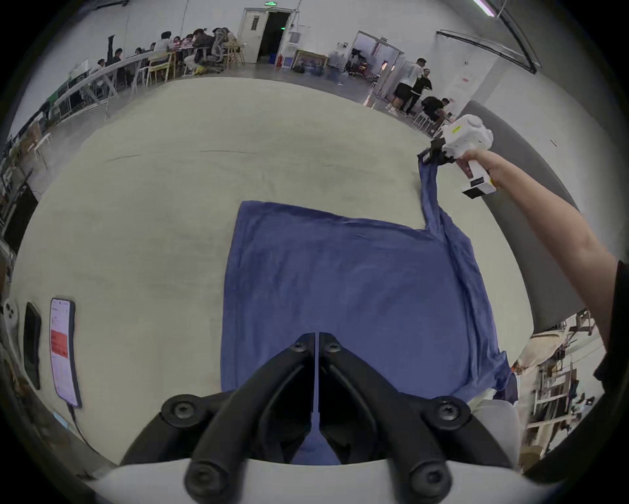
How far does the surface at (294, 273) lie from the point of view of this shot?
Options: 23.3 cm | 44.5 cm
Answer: 23.3 cm
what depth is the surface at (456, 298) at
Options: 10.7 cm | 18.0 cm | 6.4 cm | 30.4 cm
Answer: 30.4 cm
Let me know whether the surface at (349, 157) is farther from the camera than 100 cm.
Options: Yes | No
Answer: No
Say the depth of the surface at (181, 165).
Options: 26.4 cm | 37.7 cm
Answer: 26.4 cm
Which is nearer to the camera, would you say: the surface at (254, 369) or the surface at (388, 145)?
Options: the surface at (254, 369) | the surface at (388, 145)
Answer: the surface at (254, 369)
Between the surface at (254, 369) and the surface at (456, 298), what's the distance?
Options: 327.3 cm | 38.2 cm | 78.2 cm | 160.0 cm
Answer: 38.2 cm
